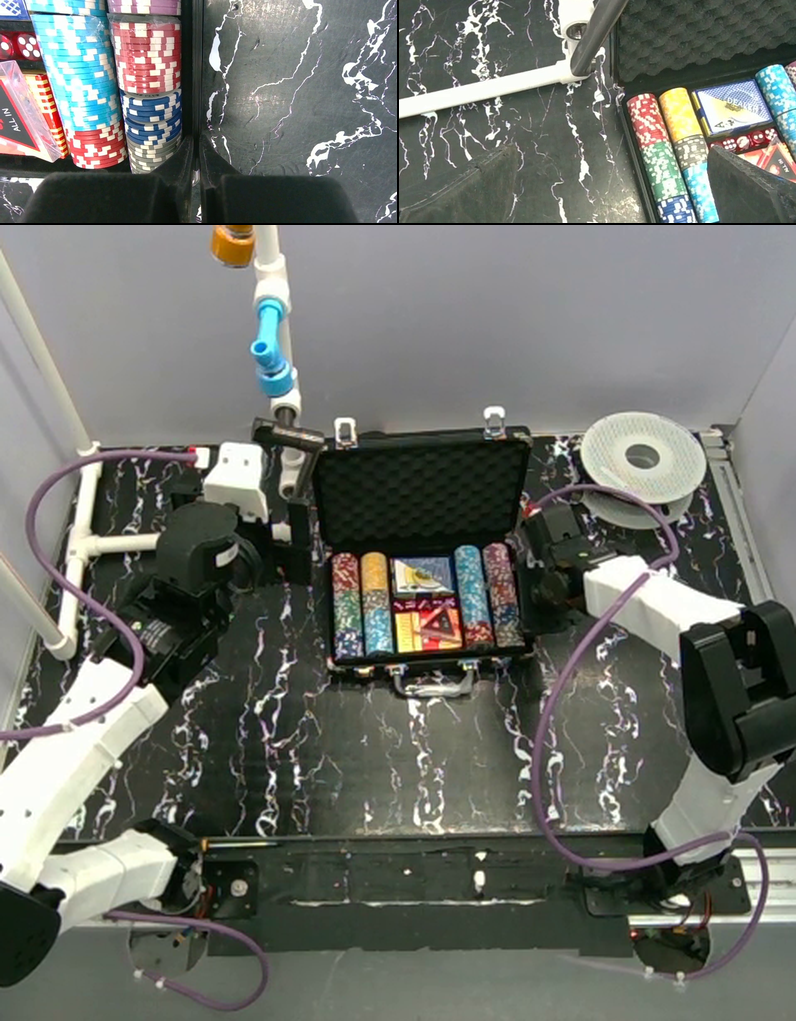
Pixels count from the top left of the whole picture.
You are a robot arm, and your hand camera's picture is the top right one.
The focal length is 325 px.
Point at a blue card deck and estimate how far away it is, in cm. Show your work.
Pixel: (732, 104)
Endpoints: (725, 84), (738, 130)
Size in the image = sqrt((738 - 725)^2 + (130 - 84)^2) = 48 px
Physical size: about 6.5 cm
Distance = focal length * physical size / size in the image = 325 * 6.5 / 48 = 44.0 cm
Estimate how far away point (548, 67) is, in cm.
45.4
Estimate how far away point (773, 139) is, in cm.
40.6
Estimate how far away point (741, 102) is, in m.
0.429
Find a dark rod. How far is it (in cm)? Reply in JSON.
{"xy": [604, 15], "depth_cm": 26.7}
